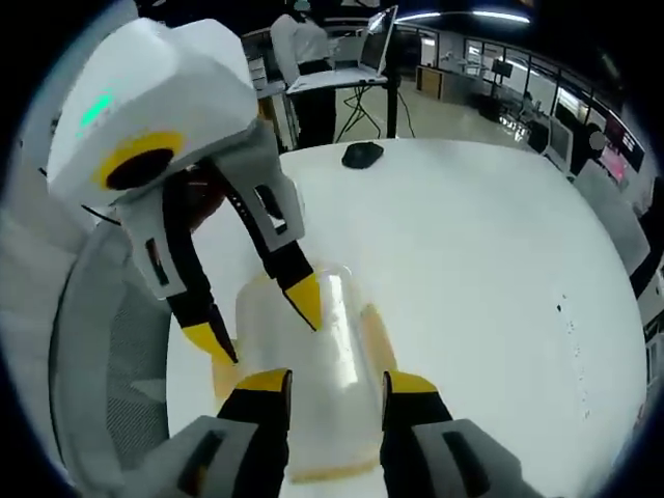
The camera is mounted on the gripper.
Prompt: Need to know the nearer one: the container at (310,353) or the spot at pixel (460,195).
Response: container at (310,353)

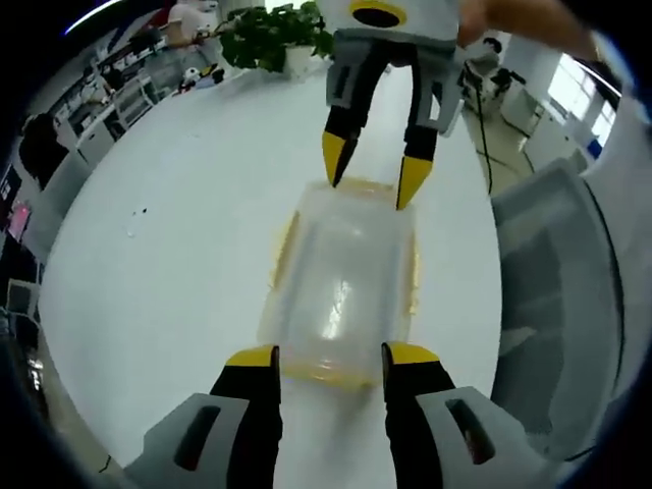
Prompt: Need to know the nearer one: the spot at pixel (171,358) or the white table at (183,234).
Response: spot at pixel (171,358)

